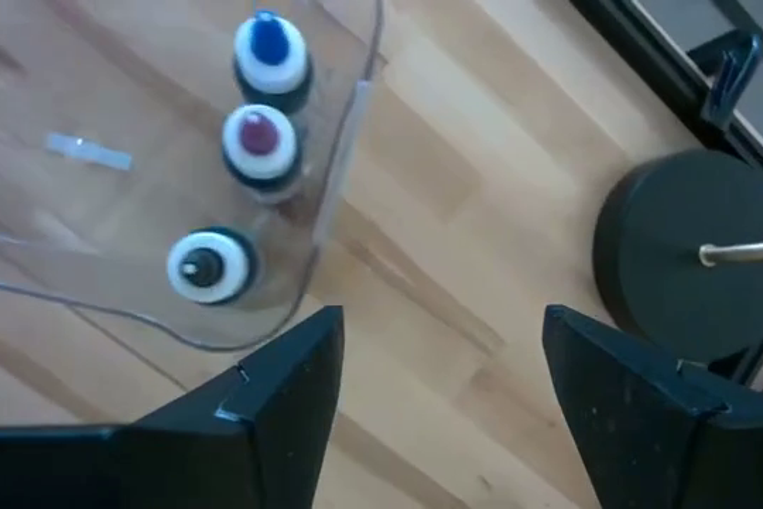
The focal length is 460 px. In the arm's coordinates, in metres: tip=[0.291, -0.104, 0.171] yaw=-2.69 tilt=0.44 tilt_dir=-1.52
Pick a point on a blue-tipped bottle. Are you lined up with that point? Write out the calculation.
Blue-tipped bottle: at (270, 62)
Going straight down, the gripper lands at: (376, 294)
Offset right in the image ≈ -0.054 m
Offset up in the image ≈ 0.097 m
Image right, in the arm's axes = (cos(yaw), sin(yaw)) = (cos(-2.69), sin(-2.69)) = (-0.900, -0.436)
Image up, in the arm's axes = (-sin(yaw), cos(yaw)) = (0.436, -0.900)
Move = offset right × image right + offset up × image up = -0.054 × (-0.900, -0.436) + 0.097 × (0.436, -0.900) = (0.091, -0.064) m
New position = tip + move = (0.291, -0.104) + (0.091, -0.064) = (0.382, -0.168) m
Distance to move = √(0.091² + (-0.064)²) = 0.111 m
Lined up (within 0.02 m)? 0.111 ≥ 0.02, so no
